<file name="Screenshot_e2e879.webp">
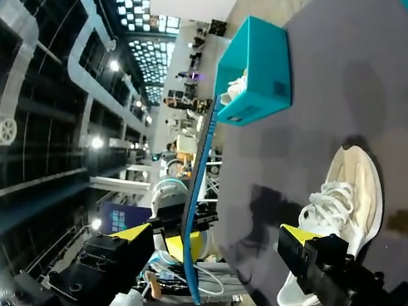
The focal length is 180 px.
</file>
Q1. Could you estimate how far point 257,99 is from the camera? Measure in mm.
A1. approx. 438 millimetres

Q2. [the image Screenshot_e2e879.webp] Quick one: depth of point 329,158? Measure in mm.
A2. approx. 285 millimetres

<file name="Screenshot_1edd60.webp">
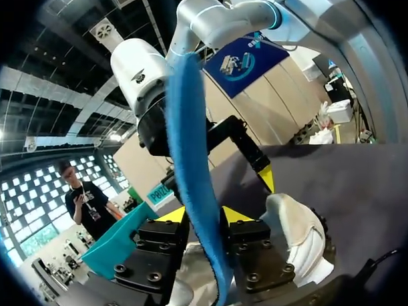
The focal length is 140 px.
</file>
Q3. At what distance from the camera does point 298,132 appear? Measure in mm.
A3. approx. 2088 millimetres

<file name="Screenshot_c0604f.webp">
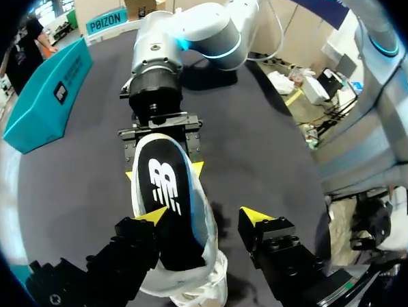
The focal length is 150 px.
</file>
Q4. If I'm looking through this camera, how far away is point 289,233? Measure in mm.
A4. approx. 69 millimetres

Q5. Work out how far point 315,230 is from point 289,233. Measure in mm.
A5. approx. 290 millimetres

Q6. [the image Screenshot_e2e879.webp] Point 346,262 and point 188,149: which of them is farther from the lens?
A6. point 188,149

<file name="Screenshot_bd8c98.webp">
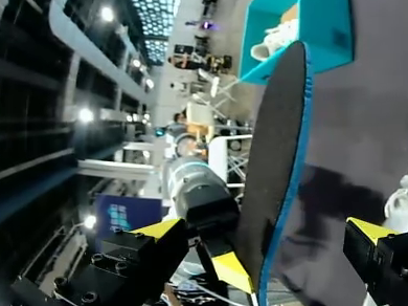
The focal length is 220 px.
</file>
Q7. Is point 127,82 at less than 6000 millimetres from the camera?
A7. no

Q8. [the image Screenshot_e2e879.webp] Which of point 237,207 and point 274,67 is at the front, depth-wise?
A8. point 274,67

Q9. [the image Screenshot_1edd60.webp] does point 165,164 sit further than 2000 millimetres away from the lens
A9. yes

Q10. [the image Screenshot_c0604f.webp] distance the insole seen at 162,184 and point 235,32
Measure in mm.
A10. approx. 294 millimetres

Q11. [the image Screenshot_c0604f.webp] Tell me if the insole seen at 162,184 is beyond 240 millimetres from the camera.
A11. no

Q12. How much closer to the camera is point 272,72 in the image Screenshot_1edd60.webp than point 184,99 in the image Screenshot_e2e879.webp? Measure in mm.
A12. 4393 millimetres

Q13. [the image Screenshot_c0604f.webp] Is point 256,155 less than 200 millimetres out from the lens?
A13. no

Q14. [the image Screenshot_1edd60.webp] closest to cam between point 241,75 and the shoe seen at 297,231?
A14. the shoe seen at 297,231

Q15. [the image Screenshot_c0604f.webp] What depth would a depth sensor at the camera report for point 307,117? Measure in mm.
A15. approx. 1482 millimetres

